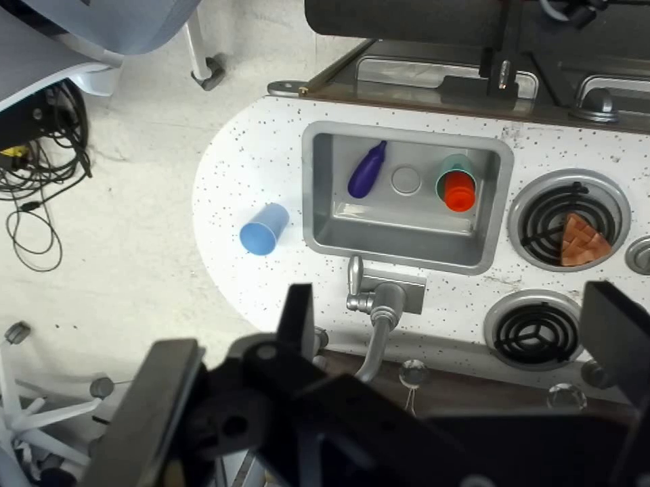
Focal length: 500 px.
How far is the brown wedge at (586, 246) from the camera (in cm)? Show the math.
Real span ≈ 5.6 cm
Opposite edges: (585, 266), (588, 221)
Span in the image = √((588 - 585)² + (266 - 221)²) = 45 px
Distance from the camera = focal length × real span / span in the image = 500 × 5.6 / 45 = 62.2 cm
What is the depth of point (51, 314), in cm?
190.0
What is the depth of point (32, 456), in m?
2.04
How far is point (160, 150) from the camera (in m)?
1.45
